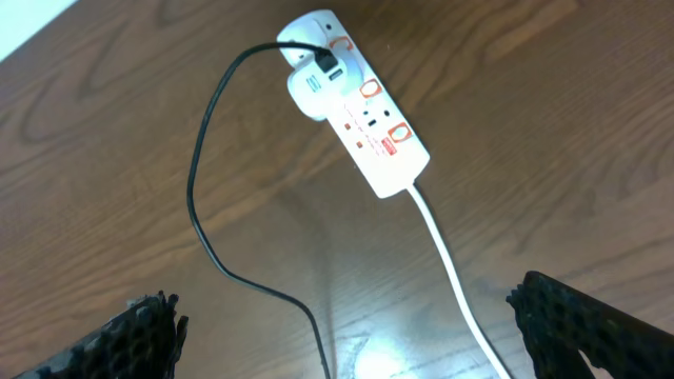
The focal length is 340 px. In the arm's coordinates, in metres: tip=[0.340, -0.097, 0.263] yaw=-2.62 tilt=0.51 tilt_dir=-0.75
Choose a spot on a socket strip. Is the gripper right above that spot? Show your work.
Socket strip: pixel (371, 125)
Spot straight below the gripper: (377, 234)
Error right in the image ≈ -0.004 m
Error up in the image ≈ 0.109 m
Image right, in the arm's axes = (cos(yaw), sin(yaw)) = (cos(-2.62), sin(-2.62)) = (-0.867, -0.498)
Image up, in the arm's axes = (-sin(yaw), cos(yaw)) = (0.498, -0.867)
Move = error right × image right + error up × image up = -0.004 × (-0.867, -0.498) + 0.109 × (0.498, -0.867) = (0.058, -0.093) m
Goal = tip + move = (0.340, -0.097) + (0.058, -0.093) = (0.398, -0.190) m
Length of the move = √(0.058² + (-0.093)²) = 0.110 m
Lined up (within 0.02 m)? 0.110 ≥ 0.02, so no
